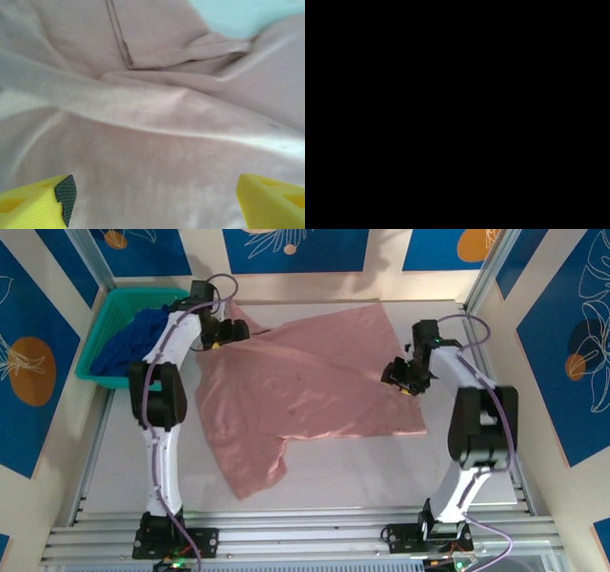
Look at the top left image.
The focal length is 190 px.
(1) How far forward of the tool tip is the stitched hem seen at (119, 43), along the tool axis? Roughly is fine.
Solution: 9 cm from the fingertips.
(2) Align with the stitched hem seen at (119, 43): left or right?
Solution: Going by the photo, left.
